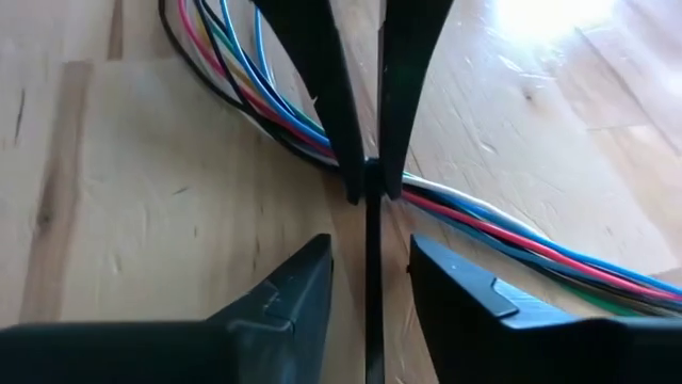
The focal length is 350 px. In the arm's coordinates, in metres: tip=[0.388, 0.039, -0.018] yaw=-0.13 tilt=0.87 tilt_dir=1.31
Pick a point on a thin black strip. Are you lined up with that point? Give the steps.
Thin black strip: pixel (372, 278)
Spot straight below the gripper: (371, 257)
Error right in the image ≈ 0.001 m
Error up in the image ≈ -0.007 m
Image right, in the arm's axes = (cos(yaw), sin(yaw)) = (cos(-0.13), sin(-0.13)) = (0.992, -0.130)
Image up, in the arm's axes = (-sin(yaw), cos(yaw)) = (0.130, 0.992)
Move = error right * image right + error up * image up = 0.001 * (0.992, -0.130) + (-0.007) * (0.130, 0.992) = (0.000, -0.007) m
Target = tip + move = (0.388, 0.039) + (0.000, -0.007) = (0.388, 0.032) m
Distance to move = sqrt(0.000^2 + (-0.007)^2) = 0.007 m
Lined up (within 0.02 m)? 0.007 < 0.02, so yes
